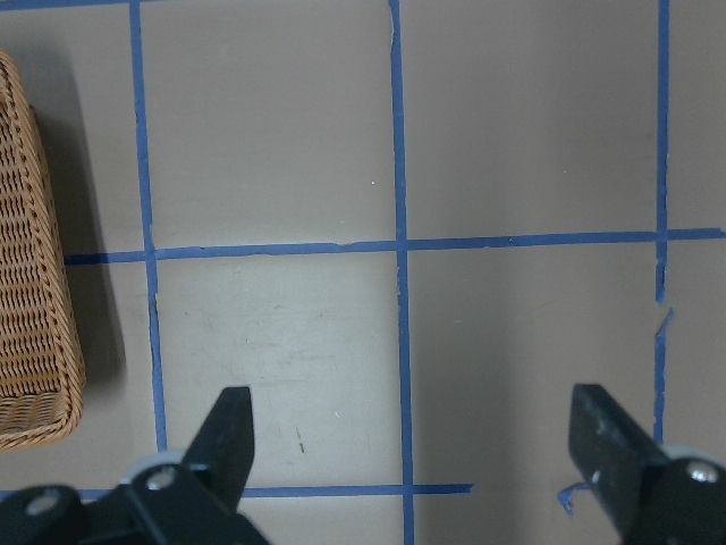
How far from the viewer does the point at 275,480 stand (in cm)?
51.4

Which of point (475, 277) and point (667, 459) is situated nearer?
point (667, 459)

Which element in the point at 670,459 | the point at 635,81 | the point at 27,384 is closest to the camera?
the point at 670,459

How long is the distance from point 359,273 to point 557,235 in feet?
0.607

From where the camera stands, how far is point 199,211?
49.2cm

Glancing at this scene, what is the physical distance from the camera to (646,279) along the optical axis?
48.7cm

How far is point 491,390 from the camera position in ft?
1.641

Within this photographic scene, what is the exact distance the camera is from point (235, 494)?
0.423ft

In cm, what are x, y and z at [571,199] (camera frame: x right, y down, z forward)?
(18.0, -6.5, 48.2)

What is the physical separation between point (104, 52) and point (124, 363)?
289mm

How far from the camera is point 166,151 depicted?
488 mm

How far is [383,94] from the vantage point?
0.478 m

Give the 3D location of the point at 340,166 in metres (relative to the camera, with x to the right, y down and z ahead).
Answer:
(-0.029, -0.095, 0.485)

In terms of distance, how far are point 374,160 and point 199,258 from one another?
187mm

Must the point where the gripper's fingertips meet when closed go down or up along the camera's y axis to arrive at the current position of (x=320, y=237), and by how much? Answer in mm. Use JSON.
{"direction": "up", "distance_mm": 69}

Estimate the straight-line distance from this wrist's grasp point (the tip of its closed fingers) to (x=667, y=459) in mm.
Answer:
70

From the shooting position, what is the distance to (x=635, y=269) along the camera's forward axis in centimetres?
48.6

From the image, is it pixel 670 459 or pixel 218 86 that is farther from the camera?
pixel 218 86

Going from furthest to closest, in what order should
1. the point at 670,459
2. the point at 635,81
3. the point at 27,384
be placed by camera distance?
the point at 27,384 → the point at 635,81 → the point at 670,459

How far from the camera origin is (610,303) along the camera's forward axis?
0.490 m

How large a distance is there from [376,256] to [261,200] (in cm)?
11.7

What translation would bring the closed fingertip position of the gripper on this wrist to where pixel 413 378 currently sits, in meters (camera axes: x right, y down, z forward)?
(0.027, 0.063, 0.342)

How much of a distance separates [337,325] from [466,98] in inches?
9.37

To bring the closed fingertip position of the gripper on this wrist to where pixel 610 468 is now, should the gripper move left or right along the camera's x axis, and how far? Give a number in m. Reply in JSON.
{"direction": "right", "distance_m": 0.042}

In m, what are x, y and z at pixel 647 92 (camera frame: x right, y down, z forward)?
(0.244, -0.158, 0.471)

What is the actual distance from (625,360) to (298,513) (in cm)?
34.4
